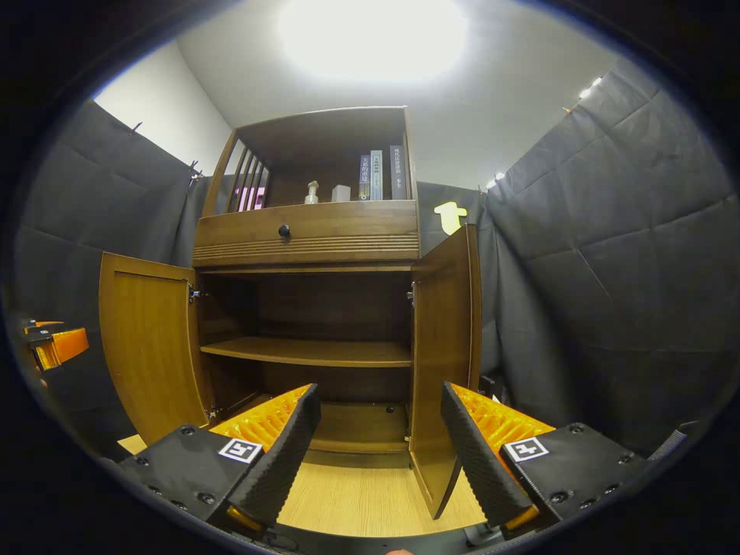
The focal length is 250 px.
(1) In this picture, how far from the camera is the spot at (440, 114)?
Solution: 155.7 cm
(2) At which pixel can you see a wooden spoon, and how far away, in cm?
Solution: Not in view
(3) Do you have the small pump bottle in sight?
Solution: Yes
